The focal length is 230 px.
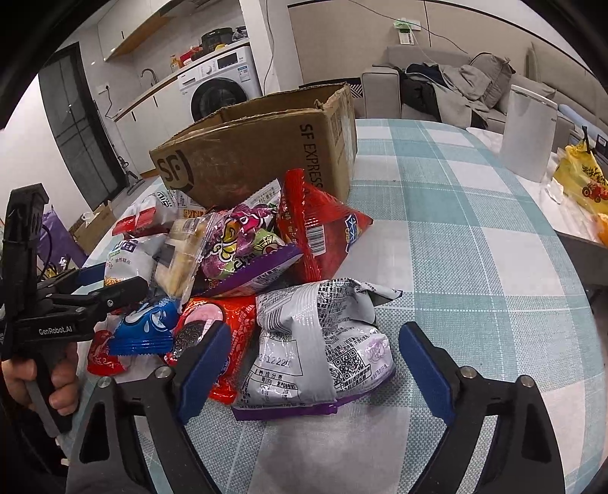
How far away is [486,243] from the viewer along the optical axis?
0.160 m

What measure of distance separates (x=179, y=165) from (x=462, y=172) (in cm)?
32.5

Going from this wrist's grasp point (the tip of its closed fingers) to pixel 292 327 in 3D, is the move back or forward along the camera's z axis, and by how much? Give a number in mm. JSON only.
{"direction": "back", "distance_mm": 36}

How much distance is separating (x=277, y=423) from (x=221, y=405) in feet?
0.122

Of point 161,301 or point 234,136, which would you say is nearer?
point 161,301

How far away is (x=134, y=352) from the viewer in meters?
0.109

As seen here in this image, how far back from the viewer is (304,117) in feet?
0.423

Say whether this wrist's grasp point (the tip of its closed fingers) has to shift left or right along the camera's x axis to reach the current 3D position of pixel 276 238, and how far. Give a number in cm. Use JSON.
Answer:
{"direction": "left", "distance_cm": 2.3}

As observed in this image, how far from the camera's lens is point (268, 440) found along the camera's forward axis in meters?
0.099

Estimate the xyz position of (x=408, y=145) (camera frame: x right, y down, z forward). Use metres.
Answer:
(0.140, -0.180, 0.301)

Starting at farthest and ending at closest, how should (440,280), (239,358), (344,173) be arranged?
(344,173)
(440,280)
(239,358)

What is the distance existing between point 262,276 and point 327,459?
0.365 ft

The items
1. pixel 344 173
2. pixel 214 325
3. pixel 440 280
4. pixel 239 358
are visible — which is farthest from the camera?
pixel 344 173

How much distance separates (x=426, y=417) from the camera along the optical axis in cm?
9.3

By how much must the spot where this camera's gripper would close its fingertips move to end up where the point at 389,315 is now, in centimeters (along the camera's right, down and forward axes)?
(4.5, -0.5, 0.9)

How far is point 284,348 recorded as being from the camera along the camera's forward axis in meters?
0.097

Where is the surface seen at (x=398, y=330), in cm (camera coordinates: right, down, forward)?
(5.0, 4.0, 13.1)

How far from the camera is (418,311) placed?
13.6cm

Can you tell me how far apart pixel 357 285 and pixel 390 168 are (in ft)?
0.706

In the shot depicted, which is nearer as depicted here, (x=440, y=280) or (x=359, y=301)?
(x=359, y=301)

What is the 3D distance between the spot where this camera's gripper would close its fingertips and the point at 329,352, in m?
0.033

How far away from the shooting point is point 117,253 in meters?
0.153

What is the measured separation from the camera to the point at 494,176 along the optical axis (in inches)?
8.92

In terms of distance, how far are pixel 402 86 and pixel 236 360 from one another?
49.97 inches

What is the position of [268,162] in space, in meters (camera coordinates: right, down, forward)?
(-0.036, -0.078, 0.165)

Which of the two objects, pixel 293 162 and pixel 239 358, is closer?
pixel 239 358

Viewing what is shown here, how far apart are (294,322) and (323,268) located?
0.057 m
